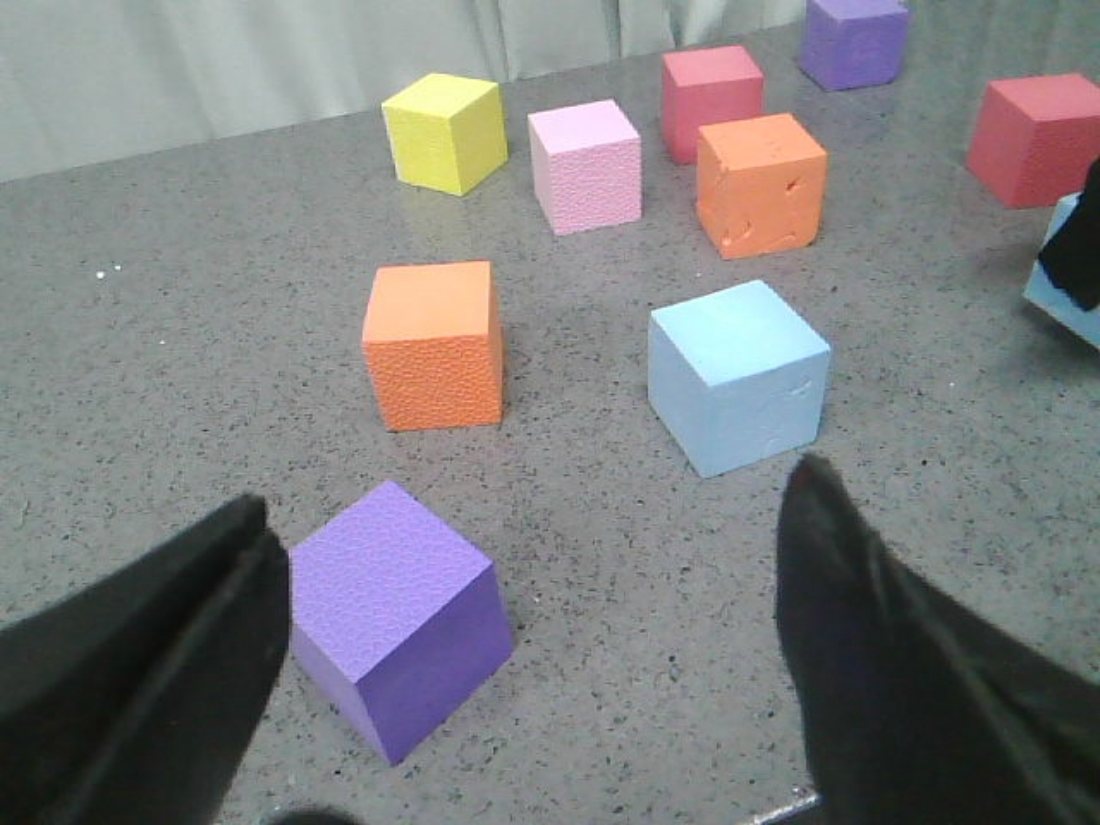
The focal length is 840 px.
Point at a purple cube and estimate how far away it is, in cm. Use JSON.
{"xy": [399, 635], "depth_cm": 27.4}
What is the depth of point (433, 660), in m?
0.291
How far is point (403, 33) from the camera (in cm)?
70.6
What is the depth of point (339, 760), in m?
0.305
